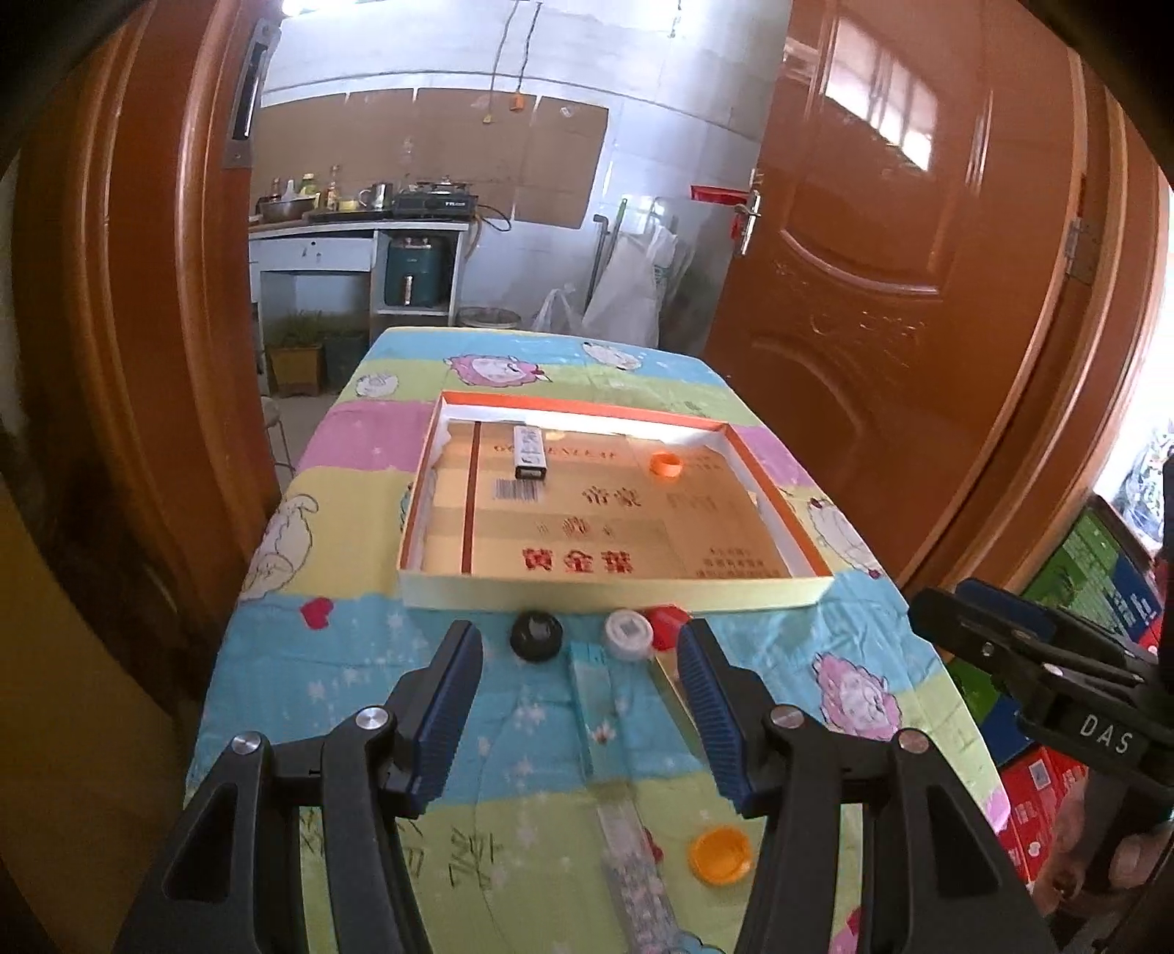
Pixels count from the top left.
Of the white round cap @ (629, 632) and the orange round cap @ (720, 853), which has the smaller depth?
Pretty sure it's the orange round cap.
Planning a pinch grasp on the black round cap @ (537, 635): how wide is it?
Something like 1.2 inches.
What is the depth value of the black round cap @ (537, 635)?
Close to 9.7 inches.
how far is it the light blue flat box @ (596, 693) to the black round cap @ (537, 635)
Roughly 1.9 inches in a straight line.
